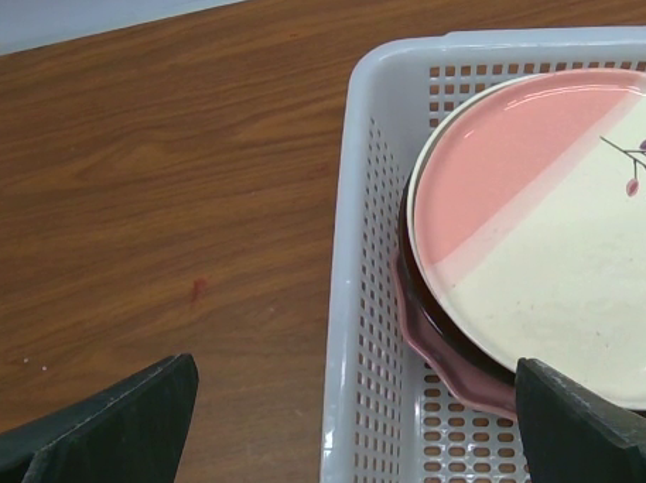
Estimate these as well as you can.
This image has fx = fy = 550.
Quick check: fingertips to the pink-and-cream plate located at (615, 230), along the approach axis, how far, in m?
0.134
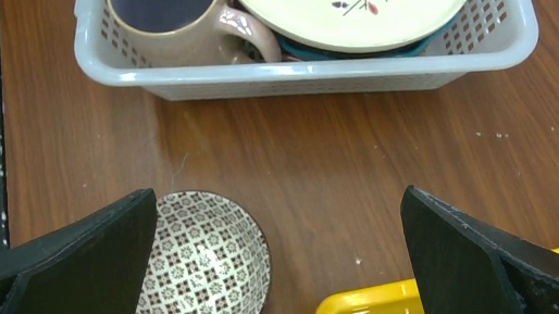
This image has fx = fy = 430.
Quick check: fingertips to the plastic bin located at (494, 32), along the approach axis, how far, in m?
0.209
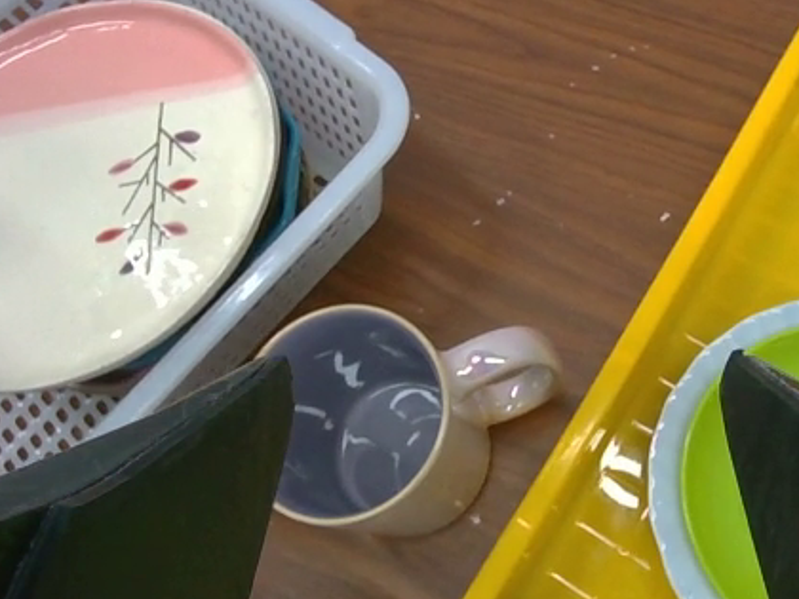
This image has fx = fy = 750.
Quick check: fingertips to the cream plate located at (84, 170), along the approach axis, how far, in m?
0.187
